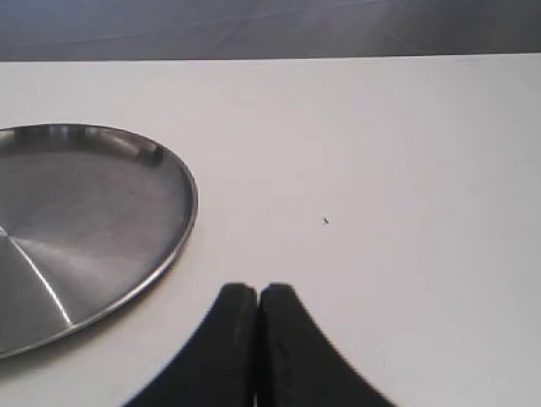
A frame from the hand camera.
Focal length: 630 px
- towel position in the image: not found
